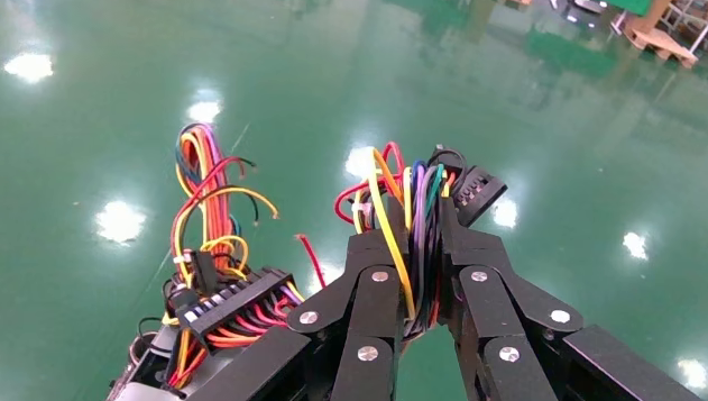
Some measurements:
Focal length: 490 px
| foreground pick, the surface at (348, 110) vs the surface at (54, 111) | The surface at (54, 111). |
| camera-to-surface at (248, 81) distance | 2.4 metres. |
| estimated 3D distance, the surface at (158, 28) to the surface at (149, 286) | 1.6 metres. |
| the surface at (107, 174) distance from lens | 1.8 metres. |
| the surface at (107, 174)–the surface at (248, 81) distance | 0.9 metres. |
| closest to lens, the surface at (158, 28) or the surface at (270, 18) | The surface at (158, 28). |
